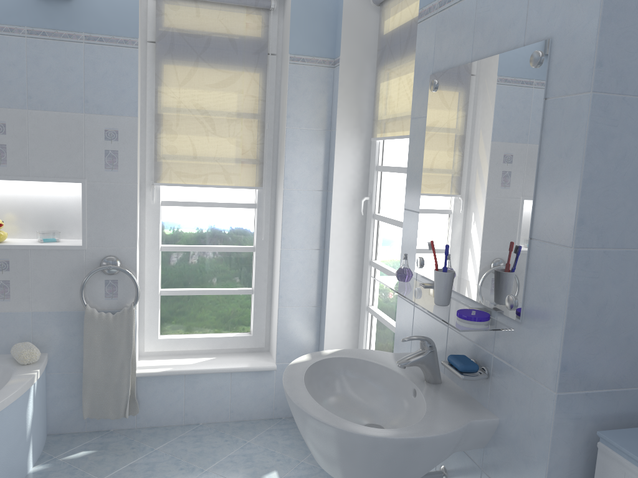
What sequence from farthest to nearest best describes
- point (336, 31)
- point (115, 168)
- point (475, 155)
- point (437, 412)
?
point (336, 31) > point (115, 168) > point (475, 155) > point (437, 412)

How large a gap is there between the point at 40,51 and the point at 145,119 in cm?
58

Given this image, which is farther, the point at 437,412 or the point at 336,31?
the point at 336,31

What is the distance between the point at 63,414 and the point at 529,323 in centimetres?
253

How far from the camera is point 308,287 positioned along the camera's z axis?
315 centimetres

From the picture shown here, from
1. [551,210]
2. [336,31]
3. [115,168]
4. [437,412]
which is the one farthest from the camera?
[336,31]

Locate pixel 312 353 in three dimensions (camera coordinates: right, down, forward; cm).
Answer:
(-2, 39, 188)

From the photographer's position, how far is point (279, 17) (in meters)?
3.09

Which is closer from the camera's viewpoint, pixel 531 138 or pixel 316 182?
pixel 531 138

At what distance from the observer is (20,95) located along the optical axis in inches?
104

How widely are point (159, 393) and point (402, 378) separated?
175cm

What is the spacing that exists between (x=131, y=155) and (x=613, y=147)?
2.27m

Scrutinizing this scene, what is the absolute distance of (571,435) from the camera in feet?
4.20

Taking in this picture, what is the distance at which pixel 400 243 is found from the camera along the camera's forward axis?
8.61ft

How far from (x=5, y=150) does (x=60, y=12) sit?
0.71 meters

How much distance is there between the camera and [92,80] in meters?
2.70

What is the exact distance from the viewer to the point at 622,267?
1247mm

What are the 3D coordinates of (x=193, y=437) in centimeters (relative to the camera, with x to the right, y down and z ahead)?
(-67, 106, 294)

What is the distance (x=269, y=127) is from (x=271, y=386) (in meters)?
1.49

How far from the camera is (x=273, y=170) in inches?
126

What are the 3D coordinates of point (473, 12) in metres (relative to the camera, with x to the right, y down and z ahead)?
(0.45, -0.66, 1.62)

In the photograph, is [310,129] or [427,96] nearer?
[427,96]

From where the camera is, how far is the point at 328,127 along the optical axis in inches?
120
